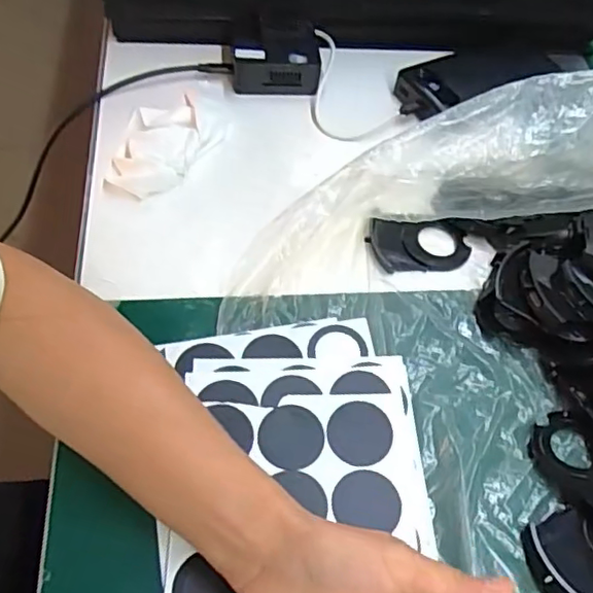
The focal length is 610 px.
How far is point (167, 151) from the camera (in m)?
0.487
